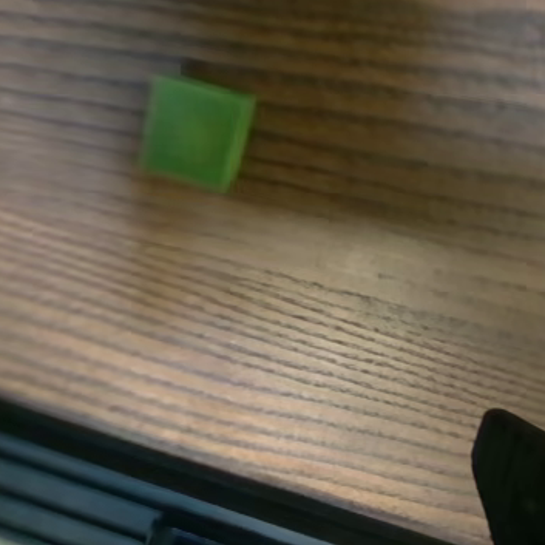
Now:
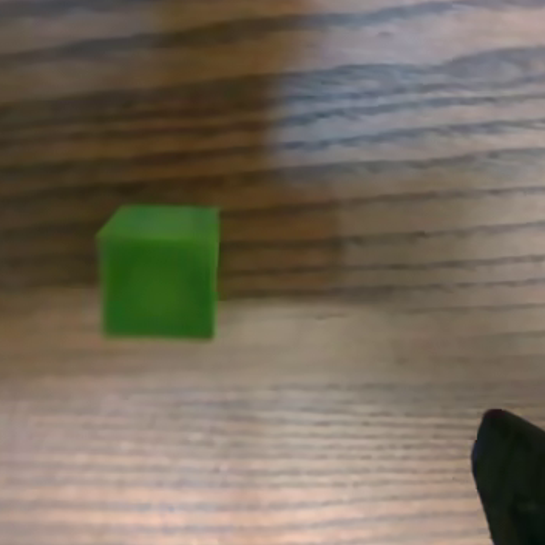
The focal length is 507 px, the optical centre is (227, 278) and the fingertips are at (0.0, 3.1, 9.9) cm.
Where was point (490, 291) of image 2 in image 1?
[473, 232]
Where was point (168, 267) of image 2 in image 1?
[202, 118]
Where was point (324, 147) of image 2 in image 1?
[356, 65]
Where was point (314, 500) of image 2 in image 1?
[276, 389]
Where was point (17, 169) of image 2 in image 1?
[107, 26]
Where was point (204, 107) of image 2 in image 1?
[265, 7]
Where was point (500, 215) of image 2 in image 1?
[497, 164]
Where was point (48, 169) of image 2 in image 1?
[131, 33]
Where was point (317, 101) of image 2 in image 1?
[358, 23]
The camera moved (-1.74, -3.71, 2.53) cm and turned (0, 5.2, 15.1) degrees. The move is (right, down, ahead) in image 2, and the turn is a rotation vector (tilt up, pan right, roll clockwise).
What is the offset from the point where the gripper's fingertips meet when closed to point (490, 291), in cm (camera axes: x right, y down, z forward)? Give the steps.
In image 1: (473, 232)
Lens distortion: small
With the camera's turn undone = (473, 232) rotated by (0, -5.2, -15.1) degrees = (400, 179)
Disparity in y = 179 − 291 = -112 px
Pixels from centre = 179 − 278 = -99 px
Depth = (focal length × move down − pixels from centre × move ahead) / disparity = (507 × (-3.71) − (-99) × 2.53) / (-112) = (-1880.97 − (-250.47)) / (-112) = -1630.5 / (-112) = 14.6 cm
Right of the camera = (x − centre x) × depth / focal length = (490 − 227) × 14.6 / 507 = 7.6 cm
Down from the camera = (y − centre y) × depth / focal length = (291 − 278) × 14.6 / 507 = 0.4 cm
Offset = (right, down, depth) − fingertips = (7.6, 0.4, 14.6) − (0.0, 3.1, 9.9) = (7.6, -2.7, 4.7) cm
Is that point where the fingertips would close? no
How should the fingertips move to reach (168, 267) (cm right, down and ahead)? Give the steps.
In image 1: (202, 118)
Lens distortion: small
With the camera's turn undone = (202, 118) rotated by (0, -5.2, -15.1) degrees = (115, 134)
Disparity in y = 134 − 267 = -133 px
Pixels from centre = 134 − 278 = -144 px
Depth = (focal length × move down − pixels from centre × move ahead) / disparity = (507 × (-3.71) − (-144) × 2.53) / (-133) = (-1880.97 − (-364.32)) / (-133) = -1516.65 / (-133) = 11.4 cm
Right of the camera = (x − centre x) × depth / focal length = (168 − 227) × 11.4 / 507 = -1.3 cm
Down from the camera = (y − centre y) × depth / focal length = (267 − 278) × 11.4 / 507 = -0.2 cm
Offset = (right, down, depth) − fingertips = (-1.3, -0.2, 11.4) − (0.0, 3.1, 9.9) = (-1.3, -3.3, 1.5) cm
Is that point where the fingertips would close? no
